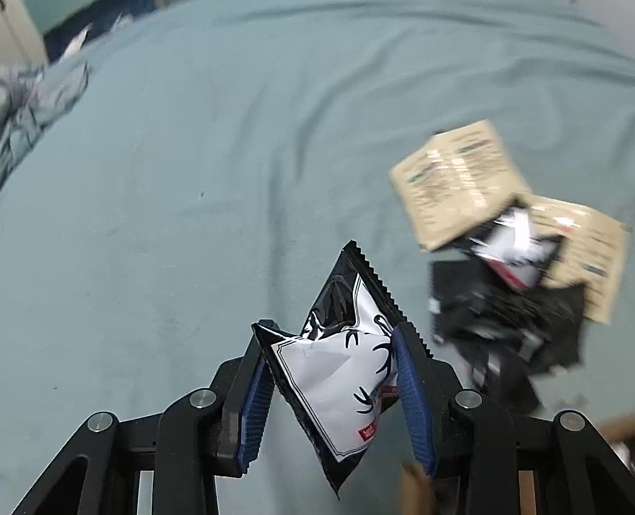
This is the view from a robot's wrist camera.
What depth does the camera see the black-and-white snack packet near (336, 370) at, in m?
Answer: Roughly 0.101 m
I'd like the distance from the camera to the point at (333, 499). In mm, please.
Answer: Roughly 180 mm
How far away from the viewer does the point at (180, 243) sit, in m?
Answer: Roughly 0.287 m
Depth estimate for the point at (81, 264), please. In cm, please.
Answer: Roughly 29.5 cm
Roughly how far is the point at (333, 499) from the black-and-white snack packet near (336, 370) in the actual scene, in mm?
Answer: Roughly 139 mm
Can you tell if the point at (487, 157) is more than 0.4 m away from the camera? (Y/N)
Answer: N
